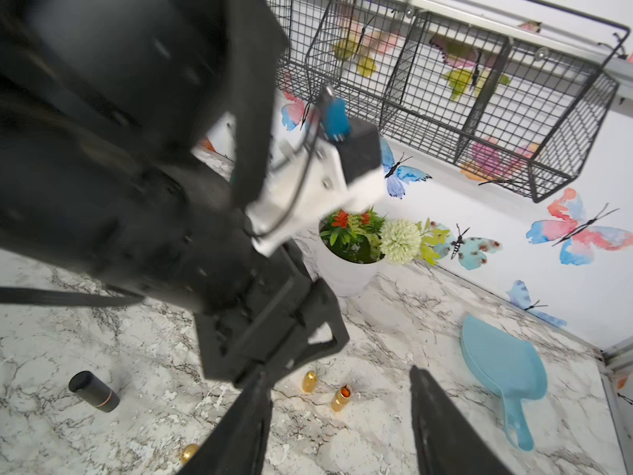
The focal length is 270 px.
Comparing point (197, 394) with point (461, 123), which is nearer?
point (197, 394)

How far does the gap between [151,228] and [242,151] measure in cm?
4.4

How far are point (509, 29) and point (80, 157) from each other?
45.5cm

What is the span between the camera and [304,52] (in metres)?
0.486

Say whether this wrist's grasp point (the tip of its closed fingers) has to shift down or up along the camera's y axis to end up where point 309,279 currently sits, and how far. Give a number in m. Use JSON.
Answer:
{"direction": "up", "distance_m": 0.029}

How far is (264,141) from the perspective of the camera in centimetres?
8.6

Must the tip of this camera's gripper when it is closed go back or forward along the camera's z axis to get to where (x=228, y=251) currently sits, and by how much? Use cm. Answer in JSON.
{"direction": "forward", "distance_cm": 2.5}

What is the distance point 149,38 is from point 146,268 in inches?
2.75

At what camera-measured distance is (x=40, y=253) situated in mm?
89

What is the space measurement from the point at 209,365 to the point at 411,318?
431 millimetres

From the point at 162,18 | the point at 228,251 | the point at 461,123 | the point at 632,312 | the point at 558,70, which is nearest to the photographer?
the point at 162,18

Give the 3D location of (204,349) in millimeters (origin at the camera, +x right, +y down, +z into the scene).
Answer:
(-54, 51, 134)

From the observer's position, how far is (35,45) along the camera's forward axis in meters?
0.065

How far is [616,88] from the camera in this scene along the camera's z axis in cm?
24.9

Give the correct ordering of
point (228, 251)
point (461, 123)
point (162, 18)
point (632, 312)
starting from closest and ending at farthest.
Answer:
point (162, 18) < point (228, 251) < point (461, 123) < point (632, 312)

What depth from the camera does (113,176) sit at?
0.288 ft

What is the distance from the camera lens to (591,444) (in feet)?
1.256

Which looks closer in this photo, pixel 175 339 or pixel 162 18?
pixel 162 18

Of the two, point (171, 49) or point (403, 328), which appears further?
point (403, 328)

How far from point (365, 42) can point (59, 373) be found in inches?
24.42

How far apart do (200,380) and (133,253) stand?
339 mm

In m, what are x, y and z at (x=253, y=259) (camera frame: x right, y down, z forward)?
(-0.030, 0.010, 0.131)

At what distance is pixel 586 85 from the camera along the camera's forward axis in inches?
12.13

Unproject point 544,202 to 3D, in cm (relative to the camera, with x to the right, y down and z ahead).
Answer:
(39.9, -5.6, 43.7)

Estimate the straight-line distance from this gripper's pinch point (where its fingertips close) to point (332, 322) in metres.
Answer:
0.055

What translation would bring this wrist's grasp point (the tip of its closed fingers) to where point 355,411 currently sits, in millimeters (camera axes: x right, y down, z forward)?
(48, 177, 277)

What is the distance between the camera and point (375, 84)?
465 millimetres
